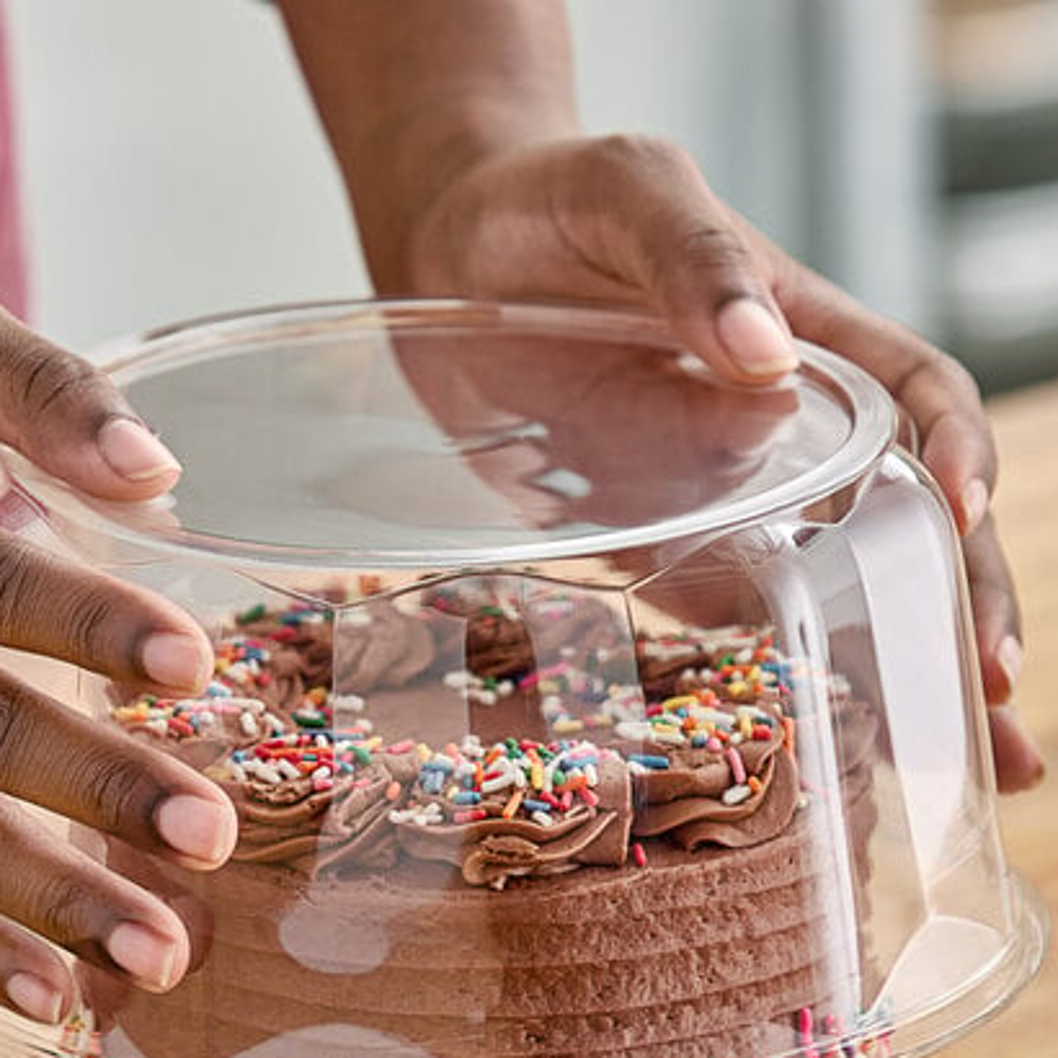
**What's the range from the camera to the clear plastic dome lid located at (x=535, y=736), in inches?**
31.1 in

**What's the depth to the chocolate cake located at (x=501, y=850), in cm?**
76.9 cm

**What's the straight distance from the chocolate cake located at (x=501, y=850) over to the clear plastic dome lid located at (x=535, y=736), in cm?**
3.1 cm

